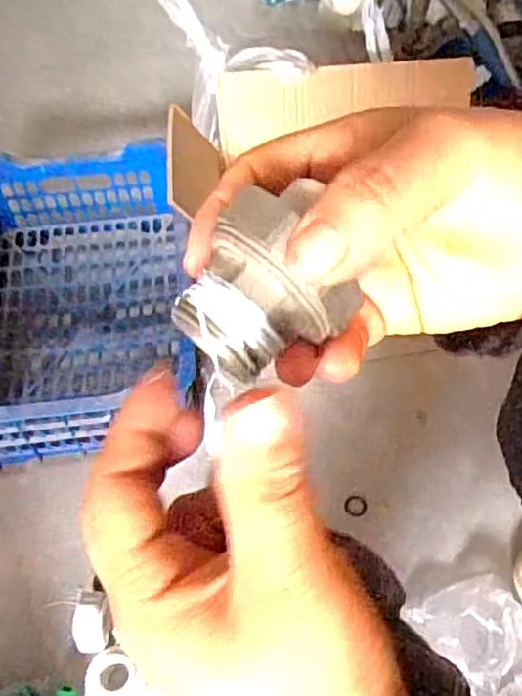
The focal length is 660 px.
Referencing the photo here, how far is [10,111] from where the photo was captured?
1.22 metres

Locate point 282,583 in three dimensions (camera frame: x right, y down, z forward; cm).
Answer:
(0.5, 5.7, 15.5)

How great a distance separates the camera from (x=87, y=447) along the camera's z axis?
2.534ft

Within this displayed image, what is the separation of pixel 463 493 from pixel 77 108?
3.100 ft

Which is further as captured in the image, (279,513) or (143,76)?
(143,76)

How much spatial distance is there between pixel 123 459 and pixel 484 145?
0.426 ft

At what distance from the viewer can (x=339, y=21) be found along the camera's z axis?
1.29 m

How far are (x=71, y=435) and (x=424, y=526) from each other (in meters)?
0.41

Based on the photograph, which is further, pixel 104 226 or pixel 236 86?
pixel 104 226

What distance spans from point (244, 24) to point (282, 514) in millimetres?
1365

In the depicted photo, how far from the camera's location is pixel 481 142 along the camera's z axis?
0.18m

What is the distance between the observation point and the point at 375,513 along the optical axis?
2.429ft

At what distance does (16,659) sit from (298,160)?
25.29 inches

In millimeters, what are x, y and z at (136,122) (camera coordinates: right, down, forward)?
(-213, -384, 1187)

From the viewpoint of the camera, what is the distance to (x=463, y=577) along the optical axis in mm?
684

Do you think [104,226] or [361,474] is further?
[104,226]

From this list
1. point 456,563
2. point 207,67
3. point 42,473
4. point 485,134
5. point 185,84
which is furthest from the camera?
point 185,84

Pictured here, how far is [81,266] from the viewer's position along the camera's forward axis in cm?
97.3

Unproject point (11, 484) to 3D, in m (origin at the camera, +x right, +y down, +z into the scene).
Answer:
(-0.297, 0.164, 0.780)

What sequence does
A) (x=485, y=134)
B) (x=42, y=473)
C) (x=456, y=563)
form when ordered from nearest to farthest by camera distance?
1. (x=485, y=134)
2. (x=456, y=563)
3. (x=42, y=473)

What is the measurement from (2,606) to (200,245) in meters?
0.63

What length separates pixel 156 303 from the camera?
932 millimetres

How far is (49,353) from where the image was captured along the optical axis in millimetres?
877
